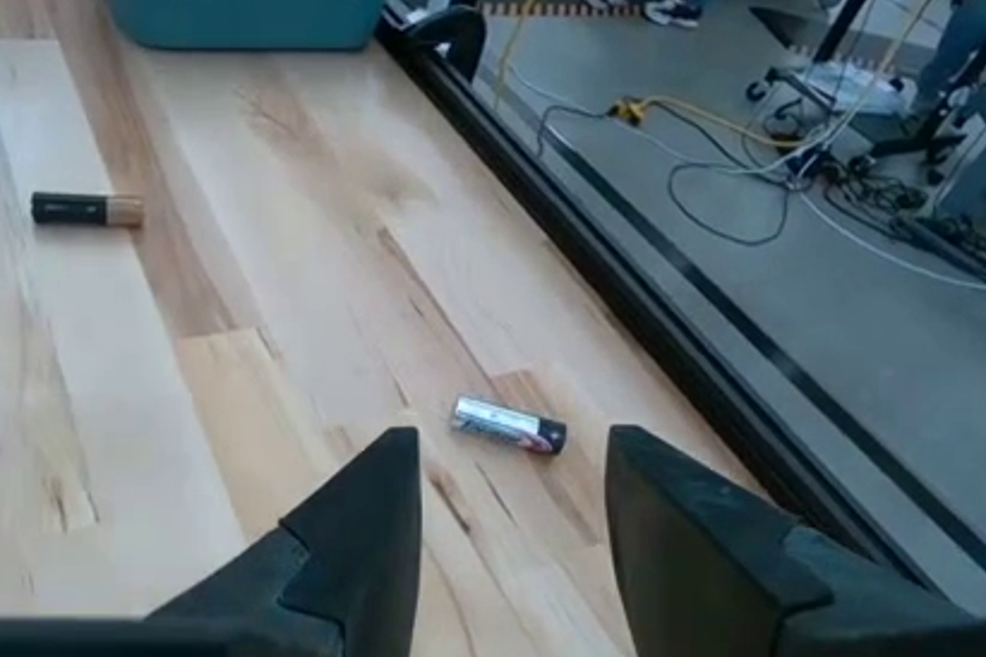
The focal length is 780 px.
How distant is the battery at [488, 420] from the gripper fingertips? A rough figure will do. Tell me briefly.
It measures 0.22 m.
